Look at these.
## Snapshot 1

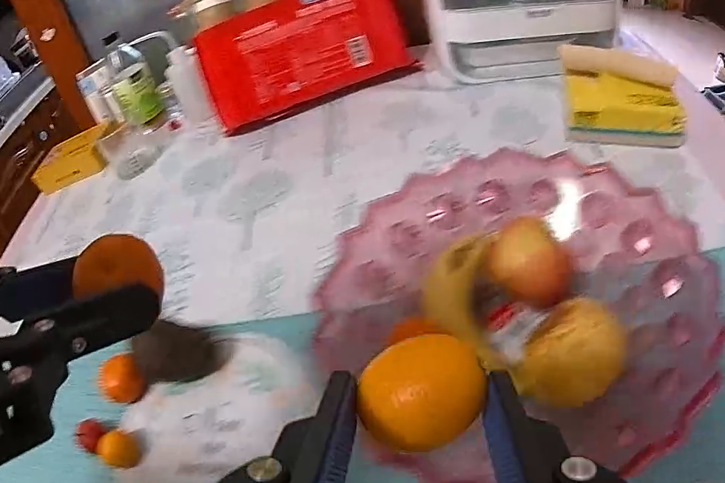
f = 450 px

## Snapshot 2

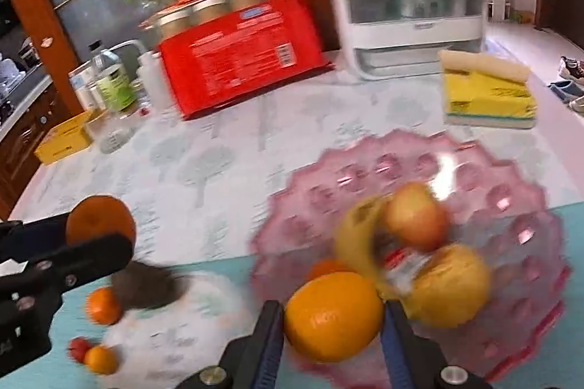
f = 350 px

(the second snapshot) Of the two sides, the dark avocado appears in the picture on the left.
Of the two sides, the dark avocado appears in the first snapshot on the left.
